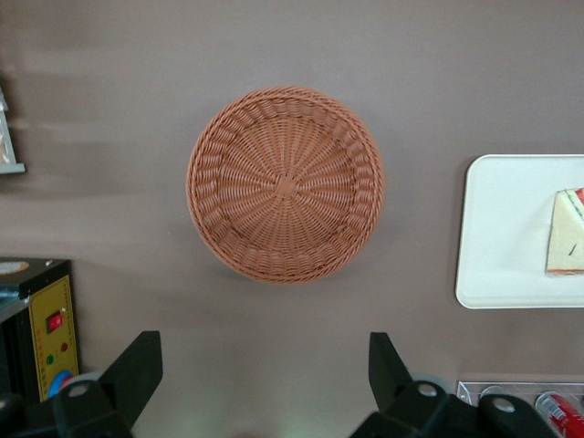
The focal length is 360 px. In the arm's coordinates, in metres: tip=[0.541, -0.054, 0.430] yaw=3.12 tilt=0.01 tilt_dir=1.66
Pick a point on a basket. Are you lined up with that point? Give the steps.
Basket: at (286, 182)
Where the gripper would land: (285, 211)
Gap right in the image ≈ 0.003 m
Gap up in the image ≈ 0.047 m
Image right, in the arm's axes = (cos(yaw), sin(yaw)) = (cos(3.12), sin(3.12)) = (-1.000, 0.022)
Image up, in the arm's axes = (-sin(yaw), cos(yaw)) = (-0.022, -1.000)
Move = gap right × image right + gap up × image up = 0.003 × (-1.000, 0.022) + 0.047 × (-0.022, -1.000) = (-0.004, -0.047) m
New position = tip + move = (0.541, -0.054) + (-0.004, -0.047) = (0.537, -0.101) m
Distance to move = √((-0.004)² + (-0.047)²) = 0.047 m
Lined up (within 0.02 m)? 0.047 ≥ 0.02, so no
